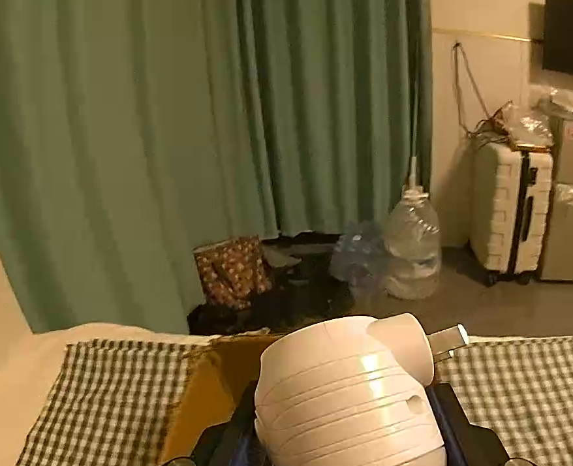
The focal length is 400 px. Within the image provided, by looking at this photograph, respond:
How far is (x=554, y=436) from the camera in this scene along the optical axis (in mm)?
337

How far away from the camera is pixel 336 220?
2136 mm

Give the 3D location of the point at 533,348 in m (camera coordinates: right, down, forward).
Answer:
(0.334, 0.150, 0.456)

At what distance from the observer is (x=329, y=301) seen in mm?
1558

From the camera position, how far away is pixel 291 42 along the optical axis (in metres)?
1.818

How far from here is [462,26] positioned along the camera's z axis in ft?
5.158

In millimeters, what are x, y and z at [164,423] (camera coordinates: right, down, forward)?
(-160, 230, 447)

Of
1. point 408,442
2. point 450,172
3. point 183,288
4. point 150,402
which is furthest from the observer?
point 450,172

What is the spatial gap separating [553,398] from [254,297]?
47.39 inches

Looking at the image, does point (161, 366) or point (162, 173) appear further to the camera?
point (162, 173)

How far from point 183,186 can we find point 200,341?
3.220 ft

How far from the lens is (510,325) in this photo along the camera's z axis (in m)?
1.362

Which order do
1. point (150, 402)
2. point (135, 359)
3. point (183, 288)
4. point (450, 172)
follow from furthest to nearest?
point (450, 172), point (183, 288), point (135, 359), point (150, 402)

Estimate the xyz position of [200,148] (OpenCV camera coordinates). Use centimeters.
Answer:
(-34.2, -33.6, 154.6)

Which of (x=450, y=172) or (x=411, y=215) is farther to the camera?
(x=450, y=172)

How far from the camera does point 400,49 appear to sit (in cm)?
170.6

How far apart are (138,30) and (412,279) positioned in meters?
1.346

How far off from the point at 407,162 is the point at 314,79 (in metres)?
0.613

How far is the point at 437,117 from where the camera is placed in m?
1.775

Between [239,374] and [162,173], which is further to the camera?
[162,173]

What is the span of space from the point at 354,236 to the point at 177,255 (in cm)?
76.9

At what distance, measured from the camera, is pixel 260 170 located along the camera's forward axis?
203.1cm

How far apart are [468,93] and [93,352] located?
1.815 m
